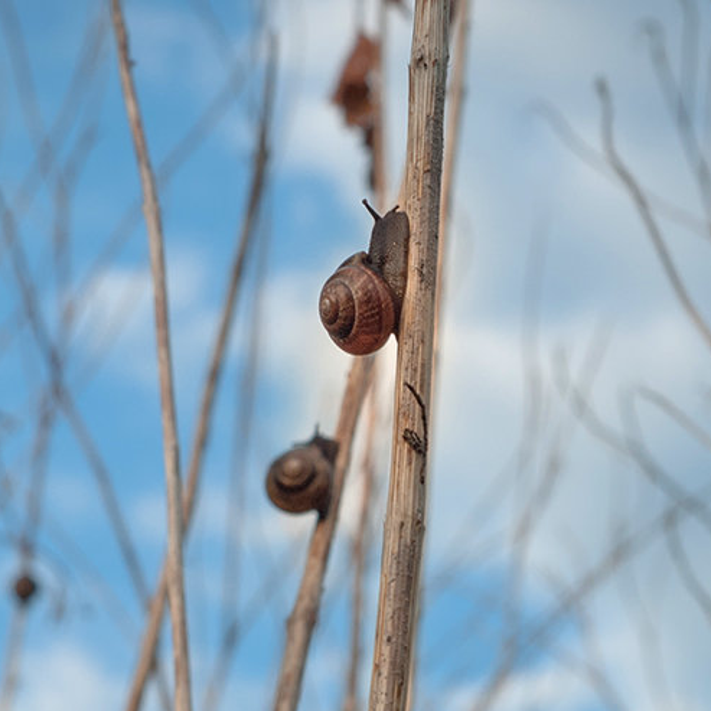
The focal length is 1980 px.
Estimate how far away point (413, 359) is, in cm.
33.6
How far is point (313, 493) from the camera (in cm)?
45.0
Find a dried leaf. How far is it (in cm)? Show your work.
Location: (359, 84)
Opposite edges: (355, 126), (364, 33)
Apparent size = sqrt((364 - 355)^2 + (126 - 33)^2) = 93 px
Real size ≈ 2.8 cm
Depth = focal length * real size / apparent size = 1980 * 2.8 / 93 = 59.6 cm
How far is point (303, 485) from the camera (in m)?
0.45
